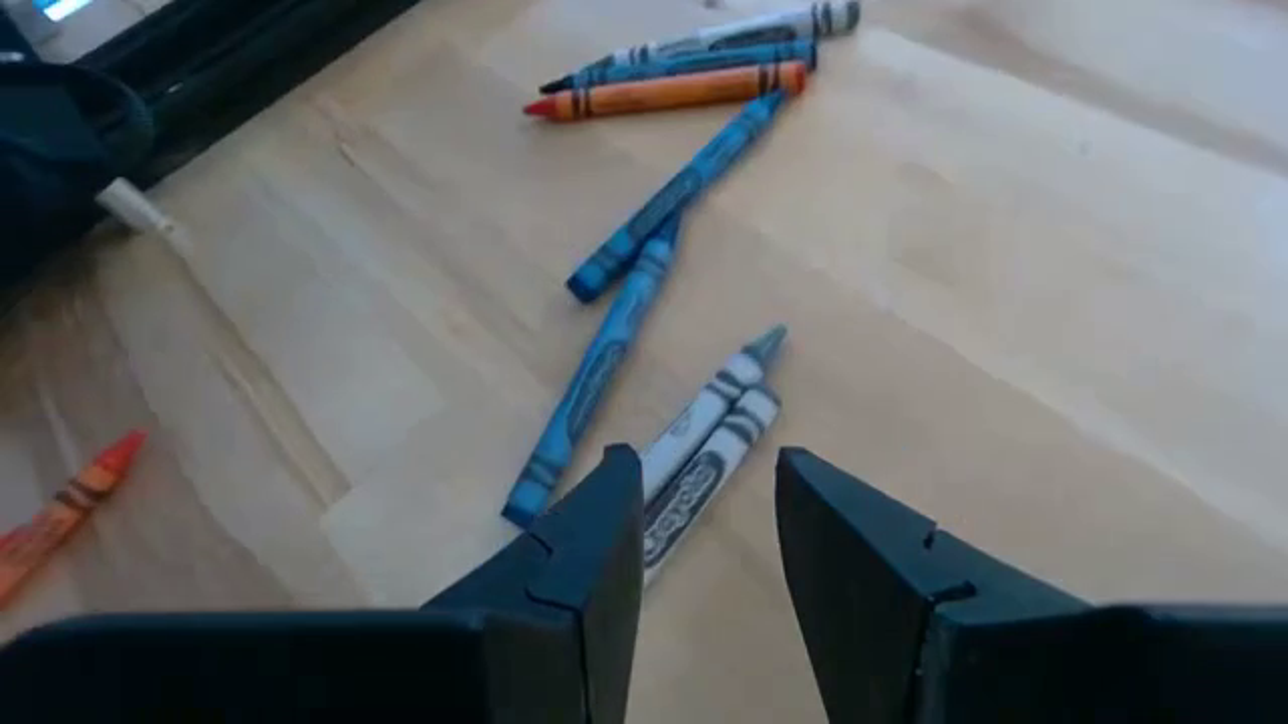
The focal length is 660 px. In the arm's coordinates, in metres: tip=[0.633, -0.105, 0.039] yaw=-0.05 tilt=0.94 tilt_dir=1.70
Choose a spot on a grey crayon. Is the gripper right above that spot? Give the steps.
Grey crayon: at (761, 31)
Where the gripper would land: (745, 536)
Offset right in the picture ≈ 0.018 m
Offset up in the picture ≈ 0.163 m
Picture right, in the arm's axes = (cos(yaw), sin(yaw)) = (cos(-0.05), sin(-0.05)) = (0.999, -0.050)
Picture up, in the arm's axes = (-sin(yaw), cos(yaw)) = (0.050, 0.999)
Move = offset right × picture right + offset up × picture up = 0.018 × (0.999, -0.050) + 0.163 × (0.050, 0.999) = (0.026, 0.162) m
Target = tip + move = (0.633, -0.105) + (0.026, 0.162) = (0.659, 0.057) m
Distance to move = √(0.026² + 0.162²) = 0.164 m
Lined up (within 0.02 m)? 0.164 ≥ 0.02, so no
